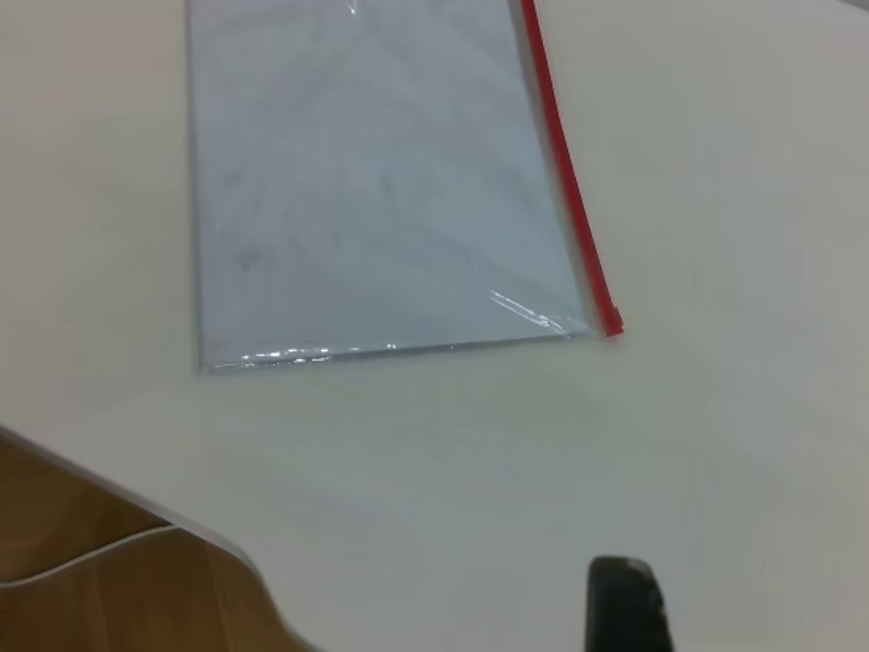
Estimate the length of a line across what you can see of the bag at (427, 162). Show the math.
Actual span ≈ 23.3 cm
Endpoints: (192, 173), (567, 156)
Span in the image = √((567 − 192)² + (173 − 156)²) = 375 px
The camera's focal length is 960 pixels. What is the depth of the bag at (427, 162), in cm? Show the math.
Depth = focal length × actual span / span in the image = 960 × 23.3 / 375 = 59.6 cm
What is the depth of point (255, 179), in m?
0.585
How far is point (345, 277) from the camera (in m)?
0.556
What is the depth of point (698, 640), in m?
0.471
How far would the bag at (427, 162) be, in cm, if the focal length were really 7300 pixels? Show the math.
Depth = focal length × actual span / span in the image = 7300 × 23.3 / 375 = 453.6 cm
